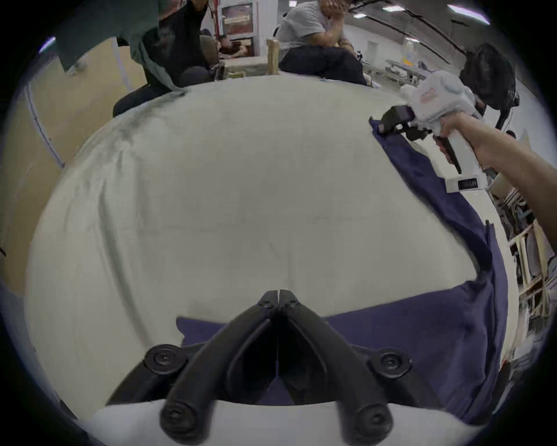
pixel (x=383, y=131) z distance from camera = 26.8 centimeters
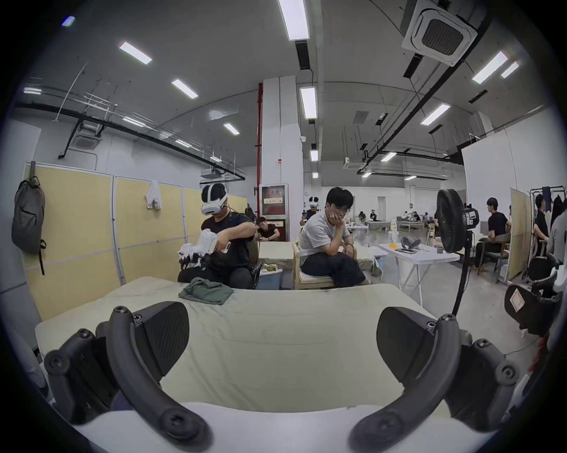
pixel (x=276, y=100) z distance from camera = 394.1 centimeters
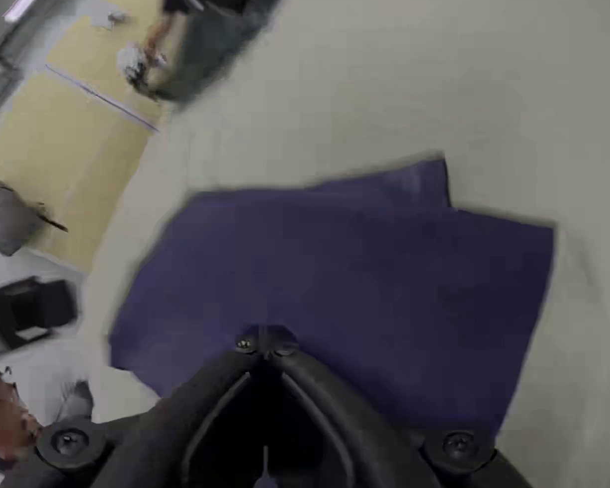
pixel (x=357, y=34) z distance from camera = 24.7 centimeters
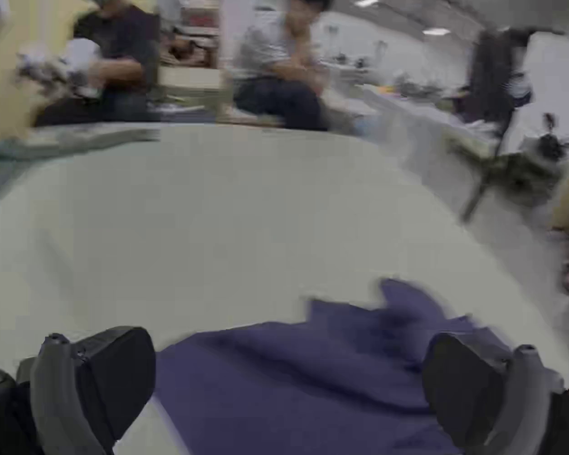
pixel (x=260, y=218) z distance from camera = 55.0 centimeters
